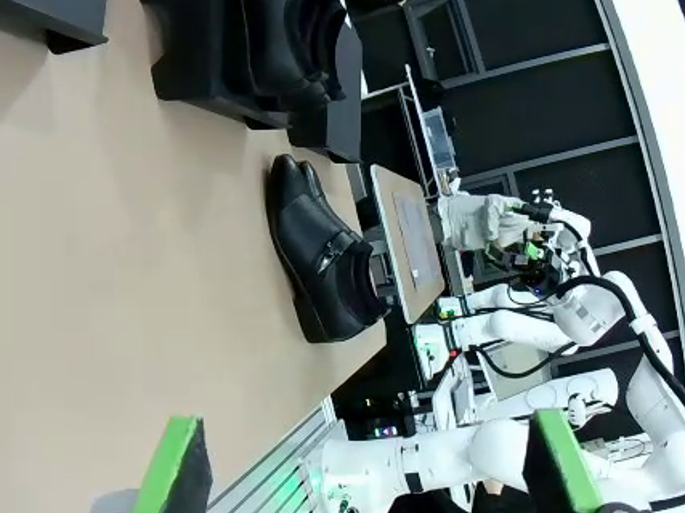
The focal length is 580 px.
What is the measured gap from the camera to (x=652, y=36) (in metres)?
4.193

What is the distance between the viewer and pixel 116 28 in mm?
510

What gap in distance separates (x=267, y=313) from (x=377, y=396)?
4.904 ft

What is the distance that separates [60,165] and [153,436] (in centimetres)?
22.6

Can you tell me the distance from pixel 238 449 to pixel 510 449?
21.52 inches

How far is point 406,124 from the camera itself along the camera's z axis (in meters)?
5.141

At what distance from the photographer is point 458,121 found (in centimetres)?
506.7

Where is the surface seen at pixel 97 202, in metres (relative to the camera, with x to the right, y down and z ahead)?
(-0.200, -0.044, 0.445)

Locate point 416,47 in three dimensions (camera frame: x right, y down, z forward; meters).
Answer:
(0.679, -1.971, 5.204)

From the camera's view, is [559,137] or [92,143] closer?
[92,143]

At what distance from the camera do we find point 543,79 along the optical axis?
15.649ft

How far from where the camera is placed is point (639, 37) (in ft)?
13.892

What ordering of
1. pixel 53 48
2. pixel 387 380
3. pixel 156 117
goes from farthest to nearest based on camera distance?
1. pixel 387 380
2. pixel 156 117
3. pixel 53 48

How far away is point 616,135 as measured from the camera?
4.558 metres

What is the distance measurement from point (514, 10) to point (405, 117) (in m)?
1.441

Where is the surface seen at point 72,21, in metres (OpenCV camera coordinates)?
(-0.187, -0.162, 0.350)

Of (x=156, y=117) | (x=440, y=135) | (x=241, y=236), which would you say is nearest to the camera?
(x=156, y=117)

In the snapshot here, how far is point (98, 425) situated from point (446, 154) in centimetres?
484.8

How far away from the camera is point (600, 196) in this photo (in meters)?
4.634

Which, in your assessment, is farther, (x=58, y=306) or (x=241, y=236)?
(x=241, y=236)

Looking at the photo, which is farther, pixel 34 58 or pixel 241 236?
pixel 241 236

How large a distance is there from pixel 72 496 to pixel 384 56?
5.505m

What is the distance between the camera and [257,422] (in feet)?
2.016
